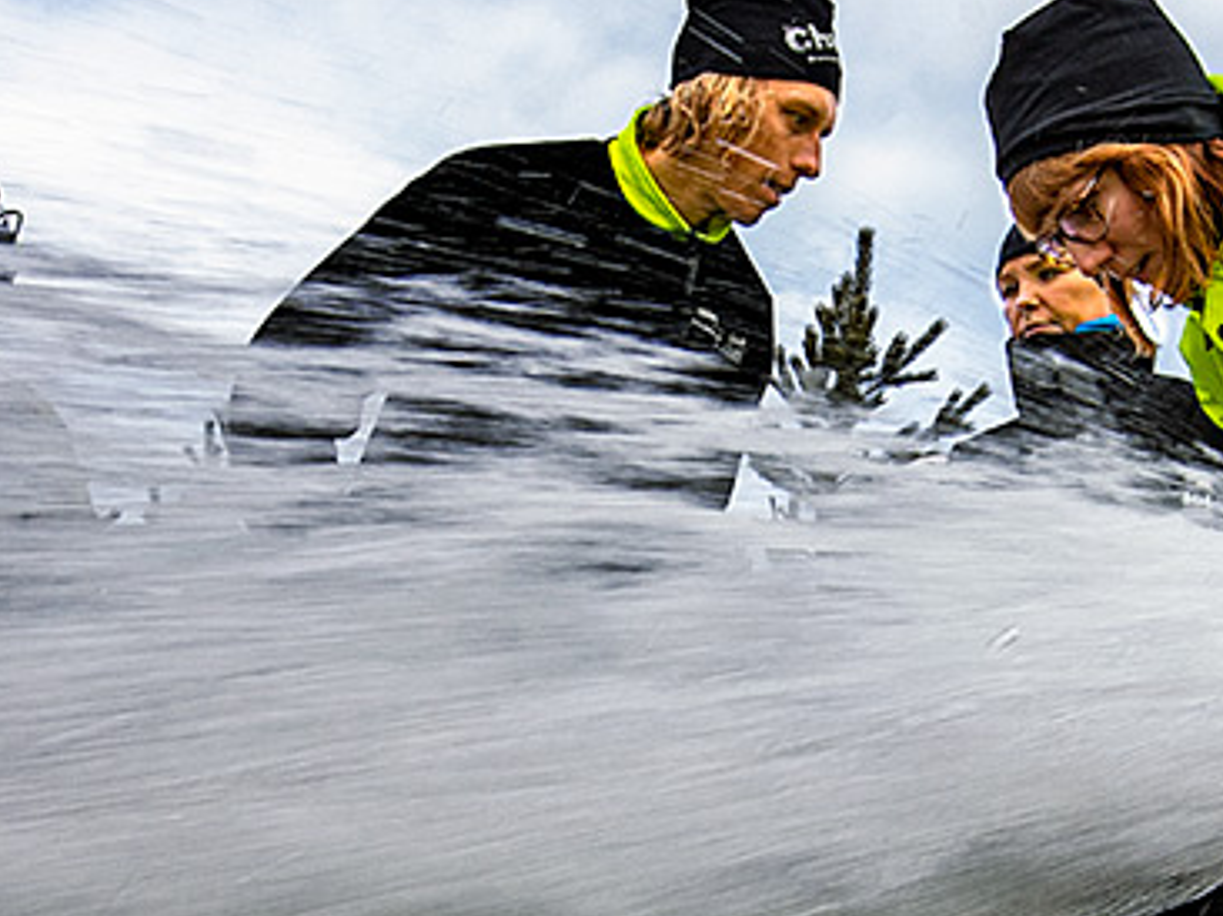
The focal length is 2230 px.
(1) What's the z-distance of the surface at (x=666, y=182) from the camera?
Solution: approx. 2.40 m
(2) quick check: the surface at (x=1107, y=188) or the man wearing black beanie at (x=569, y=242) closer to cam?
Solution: the surface at (x=1107, y=188)
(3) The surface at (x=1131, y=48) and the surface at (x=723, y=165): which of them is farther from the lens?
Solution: the surface at (x=723, y=165)
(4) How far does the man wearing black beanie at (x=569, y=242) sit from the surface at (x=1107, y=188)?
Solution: approx. 0.63 m
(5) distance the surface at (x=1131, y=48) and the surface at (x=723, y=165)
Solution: approx. 0.53 m
